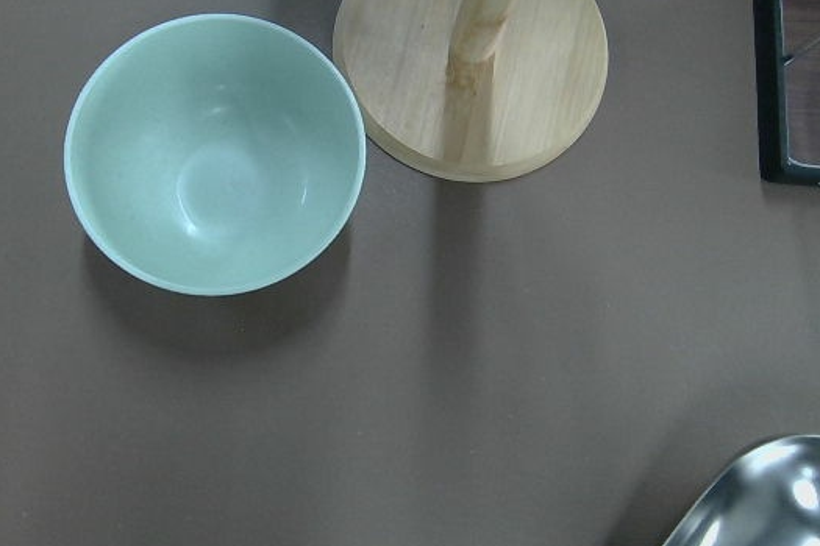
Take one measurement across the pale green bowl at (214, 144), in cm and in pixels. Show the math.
Actual size: about 13.4 cm
Edges: (64, 154), (364, 154)
Apparent size = 364 - 64 = 300 px
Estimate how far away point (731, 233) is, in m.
0.383
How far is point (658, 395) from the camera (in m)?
0.362
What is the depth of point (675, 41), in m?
0.407
